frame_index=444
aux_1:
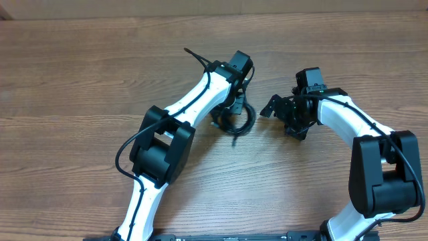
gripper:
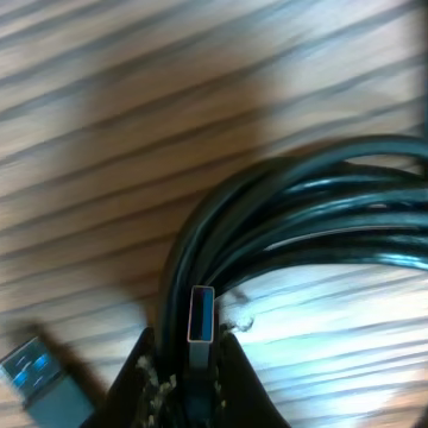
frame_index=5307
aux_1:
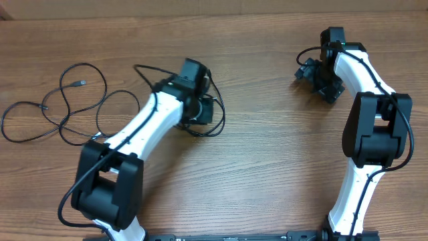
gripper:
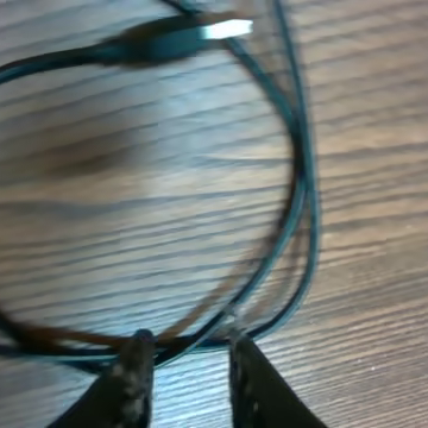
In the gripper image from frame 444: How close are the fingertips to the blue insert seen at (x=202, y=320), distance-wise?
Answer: 0.9 inches
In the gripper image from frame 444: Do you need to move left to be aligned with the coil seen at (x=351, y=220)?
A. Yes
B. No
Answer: B.
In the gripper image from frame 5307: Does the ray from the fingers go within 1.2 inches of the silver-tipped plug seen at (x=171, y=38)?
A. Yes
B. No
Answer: B.
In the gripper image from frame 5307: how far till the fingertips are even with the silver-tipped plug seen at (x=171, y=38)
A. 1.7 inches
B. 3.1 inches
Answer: B.
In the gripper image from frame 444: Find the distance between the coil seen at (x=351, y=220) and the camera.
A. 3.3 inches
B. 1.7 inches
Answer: A.
